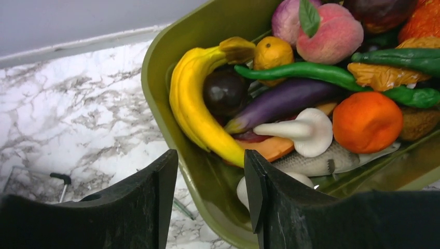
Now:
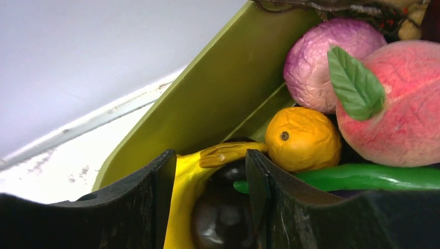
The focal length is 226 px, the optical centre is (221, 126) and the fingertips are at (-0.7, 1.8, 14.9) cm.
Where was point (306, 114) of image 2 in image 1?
[281, 39]
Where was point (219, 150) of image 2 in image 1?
[233, 40]
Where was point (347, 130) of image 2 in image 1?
[300, 43]
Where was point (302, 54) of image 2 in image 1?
[285, 6]
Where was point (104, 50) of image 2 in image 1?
out of view
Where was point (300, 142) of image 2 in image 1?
[276, 49]
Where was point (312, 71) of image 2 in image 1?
[288, 16]
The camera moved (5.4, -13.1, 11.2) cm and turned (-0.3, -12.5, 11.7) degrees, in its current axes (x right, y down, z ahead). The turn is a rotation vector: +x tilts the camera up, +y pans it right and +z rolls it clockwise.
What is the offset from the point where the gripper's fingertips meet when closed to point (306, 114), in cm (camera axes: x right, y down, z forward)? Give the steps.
Same point in image 1: (281, 39)
Lens distortion: small
Without the rotation = (281, 39) rotated by (0.3, 12.5, -11.7) degrees = (316, 14)
Parallax in y = 14 - 114 = -100 px
Pixels from centre = 14 - 126 = -112 px
Depth = (focal length × move down - pixels from centre × move ahead) / parallax = (226 × (-13.1) - (-112) × 11.2) / (-100) = (-2960.6 - (-1254.4)) / (-100) = -1706.2 / (-100) = 17.1 cm
Right of the camera = (x - centre x) × depth / focal length = (306 - 221) × 17.1 / 226 = 6.4 cm
Down from the camera = (y - centre y) × depth / focal length = (114 - 126) × 17.1 / 226 = -0.9 cm
Offset = (right, down, depth) - fingertips = (6.4, -0.9, 17.1) - (-0.7, 1.8, 14.9) = (7.1, -2.7, 2.2) cm
Would closing now pinch that exact spot? no
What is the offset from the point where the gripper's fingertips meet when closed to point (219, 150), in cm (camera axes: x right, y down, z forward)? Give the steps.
Same point in image 1: (233, 40)
Lens distortion: small
Without the rotation = (233, 40) rotated by (0.3, 12.5, -11.7) degrees = (265, 30)
Parallax in y = 30 - 150 = -120 px
Pixels from centre = 30 - 126 = -96 px
Depth = (focal length × move down - pixels from centre × move ahead) / parallax = (226 × (-13.1) - (-96) × 11.2) / (-120) = (-2960.6 - (-1075.2)) / (-120) = -1885.4 / (-120) = 15.7 cm
Right of the camera = (x - centre x) × depth / focal length = (219 - 221) × 15.7 / 226 = -0.1 cm
Down from the camera = (y - centre y) × depth / focal length = (150 - 126) × 15.7 / 226 = 1.7 cm
Offset = (right, down, depth) - fingertips = (-0.1, 1.7, 15.7) - (-0.7, 1.8, 14.9) = (0.6, -0.1, 0.8) cm
Would closing now pinch that exact spot? maybe
